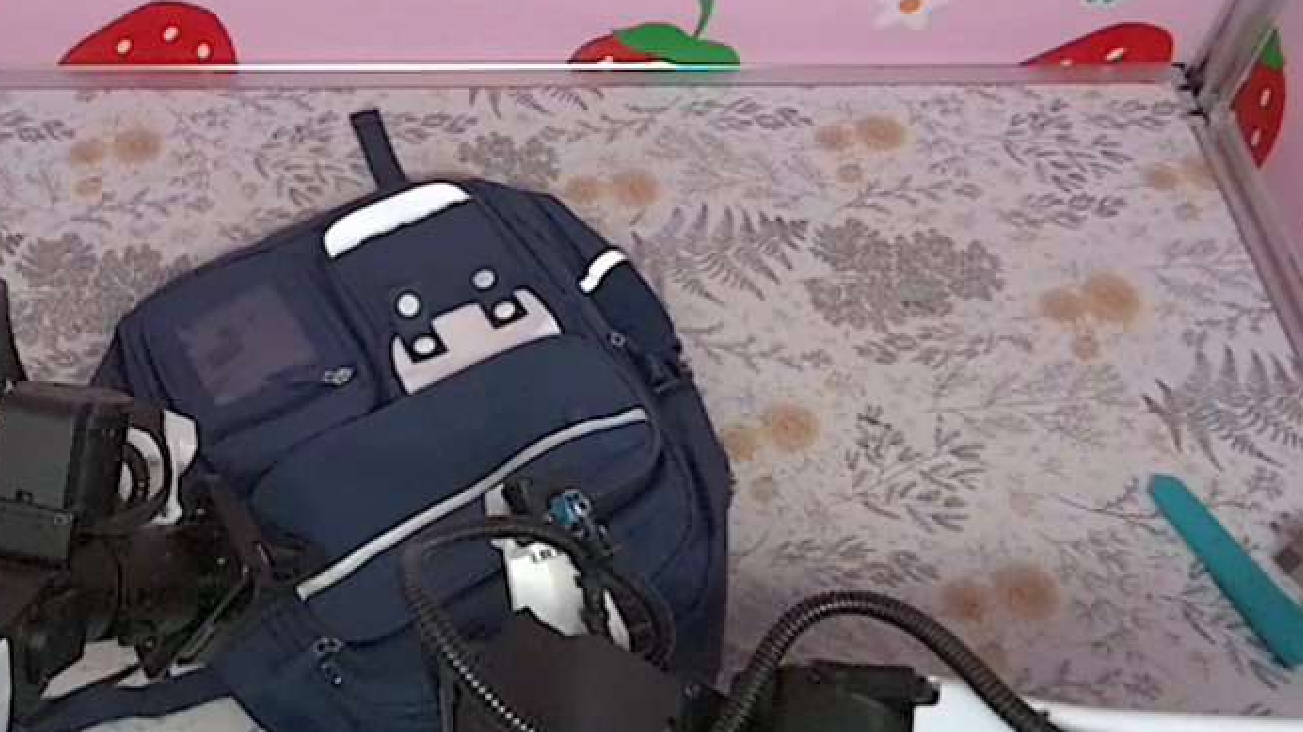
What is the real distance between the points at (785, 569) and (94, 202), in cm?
59.5
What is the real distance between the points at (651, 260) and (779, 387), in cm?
14.1
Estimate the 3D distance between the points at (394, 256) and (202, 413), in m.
0.182
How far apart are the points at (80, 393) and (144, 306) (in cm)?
33.1
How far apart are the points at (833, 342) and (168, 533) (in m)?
0.531
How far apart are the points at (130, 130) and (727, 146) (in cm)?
49.6
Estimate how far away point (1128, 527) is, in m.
0.975
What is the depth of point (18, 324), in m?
1.084
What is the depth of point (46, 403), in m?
0.683
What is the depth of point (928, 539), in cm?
97.2
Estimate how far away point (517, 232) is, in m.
1.060
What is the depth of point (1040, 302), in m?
1.100
